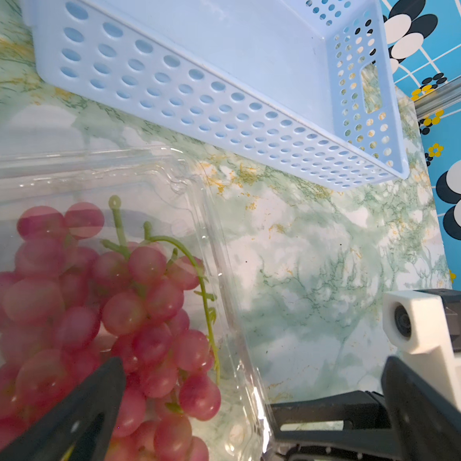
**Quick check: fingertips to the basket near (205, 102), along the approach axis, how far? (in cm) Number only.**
12.6

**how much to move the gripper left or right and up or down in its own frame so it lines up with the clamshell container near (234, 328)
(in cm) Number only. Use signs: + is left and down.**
1.1, 8.1

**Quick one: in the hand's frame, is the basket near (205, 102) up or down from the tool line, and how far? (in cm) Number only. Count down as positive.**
-7.5

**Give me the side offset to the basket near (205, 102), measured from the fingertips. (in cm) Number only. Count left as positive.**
2.8

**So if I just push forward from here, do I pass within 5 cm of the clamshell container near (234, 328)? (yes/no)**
no

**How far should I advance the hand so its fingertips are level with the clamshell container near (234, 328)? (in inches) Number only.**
3.6

